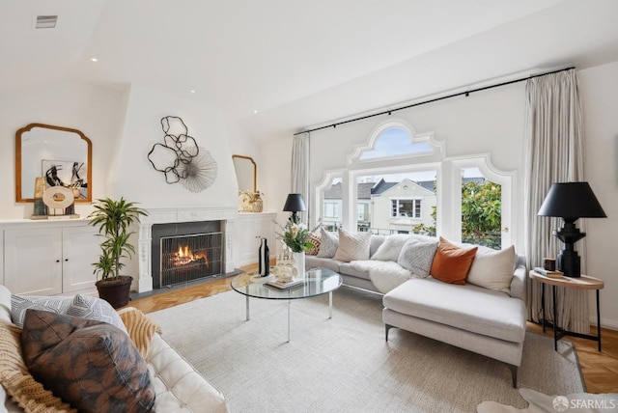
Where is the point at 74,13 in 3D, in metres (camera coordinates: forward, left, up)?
(2.21, 1.86, 1.53)

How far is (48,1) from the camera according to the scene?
193cm

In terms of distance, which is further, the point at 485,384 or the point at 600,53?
the point at 600,53

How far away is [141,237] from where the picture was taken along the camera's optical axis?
3.93 meters

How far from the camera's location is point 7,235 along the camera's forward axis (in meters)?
3.14

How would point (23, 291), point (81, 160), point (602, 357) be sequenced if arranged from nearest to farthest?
point (602, 357)
point (23, 291)
point (81, 160)

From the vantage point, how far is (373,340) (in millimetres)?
2543

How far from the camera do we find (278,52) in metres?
2.97

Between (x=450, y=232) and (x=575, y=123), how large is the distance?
65.6 inches

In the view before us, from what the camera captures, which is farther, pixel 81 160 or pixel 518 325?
pixel 81 160

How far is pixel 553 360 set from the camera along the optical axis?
2.23 metres

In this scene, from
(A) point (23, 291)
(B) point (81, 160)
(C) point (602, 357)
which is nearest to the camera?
(C) point (602, 357)

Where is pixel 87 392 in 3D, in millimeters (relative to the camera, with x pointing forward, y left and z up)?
(951, 754, -633)

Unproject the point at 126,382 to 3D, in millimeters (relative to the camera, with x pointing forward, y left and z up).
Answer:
(1015, 661, -640)

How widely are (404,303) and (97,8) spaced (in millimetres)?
3521

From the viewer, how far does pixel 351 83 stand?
3865mm

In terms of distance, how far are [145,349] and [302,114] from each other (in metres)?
4.18

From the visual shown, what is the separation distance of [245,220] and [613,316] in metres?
5.08

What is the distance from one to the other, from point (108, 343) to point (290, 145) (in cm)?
498

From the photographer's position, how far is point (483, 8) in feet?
7.48

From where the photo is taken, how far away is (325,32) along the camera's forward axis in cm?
262

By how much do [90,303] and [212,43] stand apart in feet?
8.32
